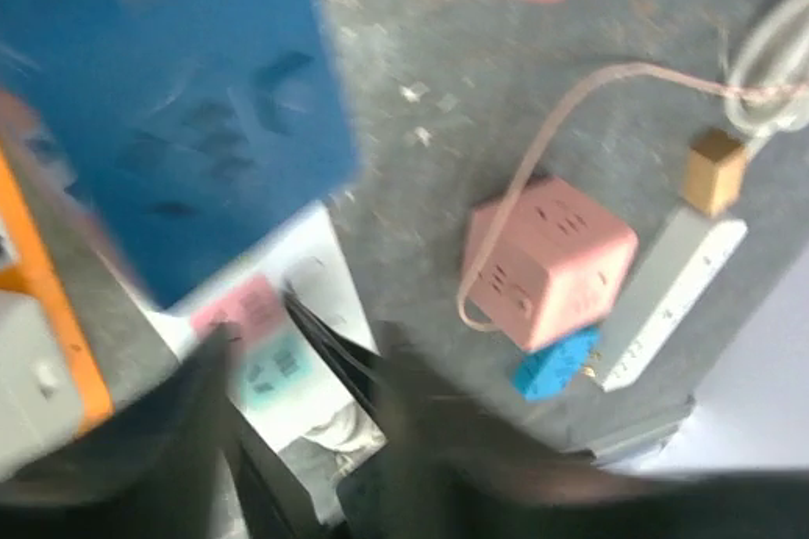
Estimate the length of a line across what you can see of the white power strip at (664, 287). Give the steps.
Real span ≈ 15.5 cm
Endpoints: (597, 382), (712, 220)
Apparent span = sqrt((712 - 597)^2 + (382 - 220)^2) = 199 px
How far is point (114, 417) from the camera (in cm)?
9.0
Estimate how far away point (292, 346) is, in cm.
29.6
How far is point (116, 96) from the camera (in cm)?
11.5
